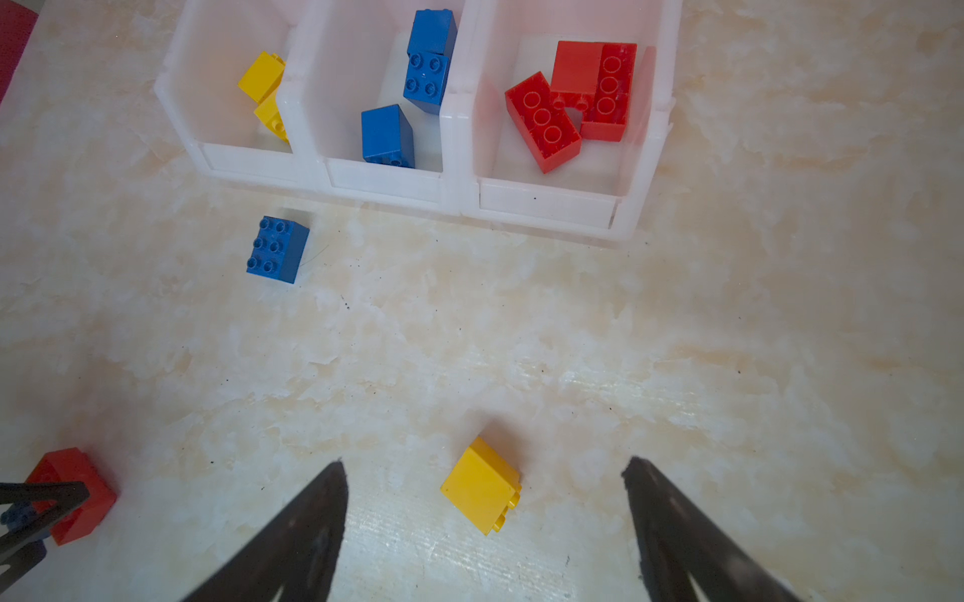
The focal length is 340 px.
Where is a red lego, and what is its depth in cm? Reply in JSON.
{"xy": [554, 141], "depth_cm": 24.8}
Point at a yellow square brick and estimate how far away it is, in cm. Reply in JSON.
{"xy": [266, 111], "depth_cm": 29.1}
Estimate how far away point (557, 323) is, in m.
0.251
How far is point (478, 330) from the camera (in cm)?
26.0
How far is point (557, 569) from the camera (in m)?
0.223
